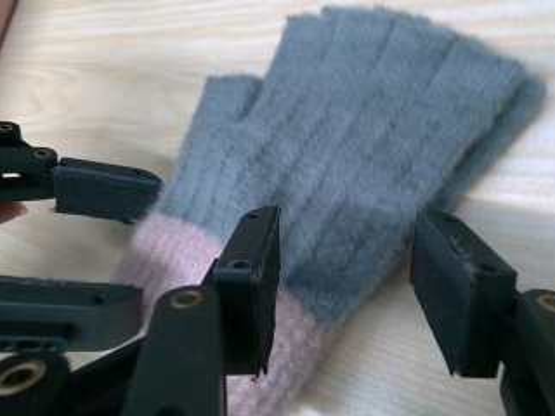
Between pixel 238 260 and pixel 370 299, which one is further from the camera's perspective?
pixel 370 299

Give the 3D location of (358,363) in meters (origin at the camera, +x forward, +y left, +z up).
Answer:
(0.127, -0.028, -0.053)

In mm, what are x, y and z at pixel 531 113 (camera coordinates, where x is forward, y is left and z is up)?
(115, -82, 31)

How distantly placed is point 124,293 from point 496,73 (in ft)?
0.43

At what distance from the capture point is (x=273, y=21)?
184mm

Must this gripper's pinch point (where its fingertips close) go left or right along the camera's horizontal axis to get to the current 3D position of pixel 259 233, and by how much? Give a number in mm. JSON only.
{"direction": "left", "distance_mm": 23}

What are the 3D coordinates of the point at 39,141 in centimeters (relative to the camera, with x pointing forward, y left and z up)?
(26.9, 16.1, 4.5)

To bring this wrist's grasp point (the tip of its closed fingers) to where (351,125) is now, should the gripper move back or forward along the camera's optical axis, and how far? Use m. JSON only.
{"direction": "forward", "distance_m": 0.023}

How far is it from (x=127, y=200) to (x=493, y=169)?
143 millimetres

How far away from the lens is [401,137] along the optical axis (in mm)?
125

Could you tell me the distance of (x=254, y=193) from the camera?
0.13 metres

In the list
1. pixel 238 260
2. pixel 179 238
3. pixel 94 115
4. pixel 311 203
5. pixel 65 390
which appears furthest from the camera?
pixel 94 115

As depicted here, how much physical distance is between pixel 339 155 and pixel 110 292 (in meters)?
0.08

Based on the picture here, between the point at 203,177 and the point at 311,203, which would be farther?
the point at 203,177

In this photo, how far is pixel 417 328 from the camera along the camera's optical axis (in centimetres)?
12.0

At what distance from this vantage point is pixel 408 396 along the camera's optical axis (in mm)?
117

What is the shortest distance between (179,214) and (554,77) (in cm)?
14.0

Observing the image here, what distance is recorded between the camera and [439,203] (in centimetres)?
11.0

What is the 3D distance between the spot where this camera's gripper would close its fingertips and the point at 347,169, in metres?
0.03

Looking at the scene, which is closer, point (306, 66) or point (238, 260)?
point (238, 260)

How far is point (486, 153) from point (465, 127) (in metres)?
0.01

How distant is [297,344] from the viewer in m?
0.12

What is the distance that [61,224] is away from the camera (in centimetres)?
23.4

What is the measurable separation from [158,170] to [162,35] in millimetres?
86

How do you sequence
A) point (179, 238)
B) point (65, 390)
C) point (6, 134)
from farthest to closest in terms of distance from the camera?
point (6, 134), point (179, 238), point (65, 390)

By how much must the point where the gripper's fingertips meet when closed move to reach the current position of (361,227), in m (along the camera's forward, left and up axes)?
(0.004, -0.007, 0.000)

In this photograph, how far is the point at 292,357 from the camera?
0.402 feet
